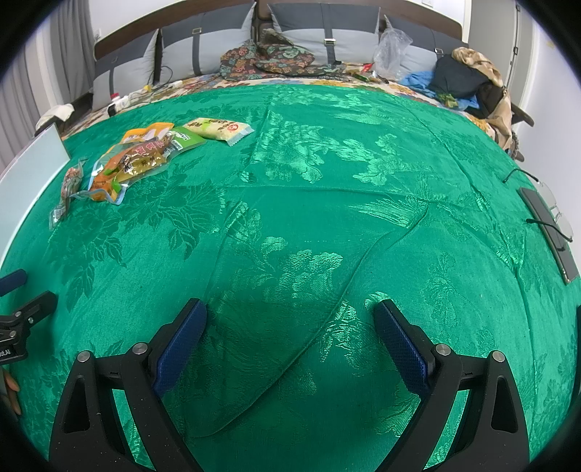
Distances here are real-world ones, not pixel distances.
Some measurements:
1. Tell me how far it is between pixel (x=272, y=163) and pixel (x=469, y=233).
19.0 cm.
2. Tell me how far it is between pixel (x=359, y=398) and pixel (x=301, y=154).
20.5 cm.
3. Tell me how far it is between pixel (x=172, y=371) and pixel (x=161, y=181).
18.5 cm.
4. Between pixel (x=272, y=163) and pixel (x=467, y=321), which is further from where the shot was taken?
Pixel (x=272, y=163).
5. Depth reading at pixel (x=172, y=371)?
6.7 cm.
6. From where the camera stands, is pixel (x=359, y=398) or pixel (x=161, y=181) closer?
Pixel (x=359, y=398).
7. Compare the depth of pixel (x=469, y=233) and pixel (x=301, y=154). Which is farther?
Pixel (x=301, y=154).
